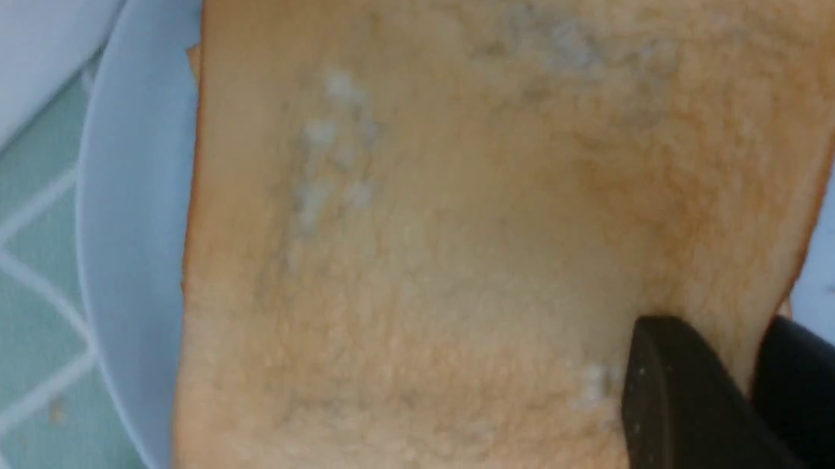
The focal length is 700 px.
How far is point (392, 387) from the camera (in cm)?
11.3
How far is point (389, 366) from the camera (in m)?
0.113
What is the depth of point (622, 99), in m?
0.103
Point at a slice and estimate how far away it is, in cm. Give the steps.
Position in the image: (482, 183)
Edge pixels: (192, 191), (824, 191)
Apparent span = 824 − 192 = 632 px
Physical span ≈ 9.6 cm
Distance from the camera = focal length × physical span ÷ apparent span = 700 × 9.6 ÷ 632 = 10.6 cm
